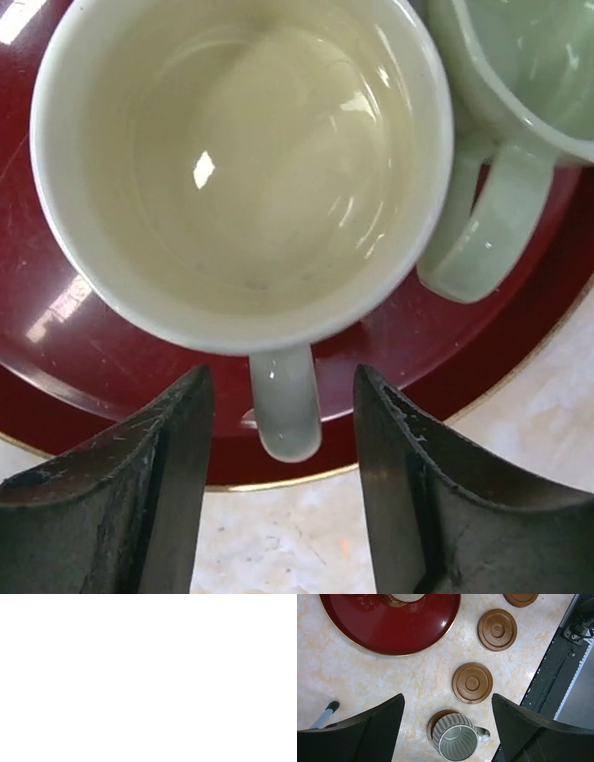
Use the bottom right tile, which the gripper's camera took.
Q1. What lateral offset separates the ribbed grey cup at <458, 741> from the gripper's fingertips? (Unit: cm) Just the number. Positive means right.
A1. 2.7

